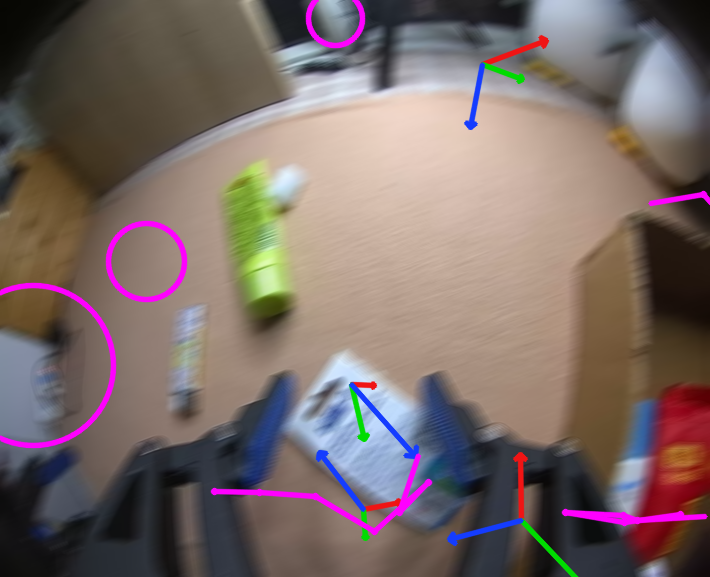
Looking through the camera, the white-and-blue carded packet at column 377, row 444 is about 12.8 centimetres away.
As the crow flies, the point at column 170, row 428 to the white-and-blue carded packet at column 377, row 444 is 17.9 centimetres.
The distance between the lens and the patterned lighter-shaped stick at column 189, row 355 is 17.4 centimetres.
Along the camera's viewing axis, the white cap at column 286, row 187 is 18.7 centimetres out.
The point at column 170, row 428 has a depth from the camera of 17.6 centimetres.
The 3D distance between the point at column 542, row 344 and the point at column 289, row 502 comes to 17.8 centimetres.
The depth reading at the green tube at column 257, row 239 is 17.2 centimetres.
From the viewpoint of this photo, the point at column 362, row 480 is 12.5 centimetres away.
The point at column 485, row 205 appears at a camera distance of 15.3 centimetres.
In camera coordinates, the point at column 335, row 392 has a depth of 14.4 centimetres.
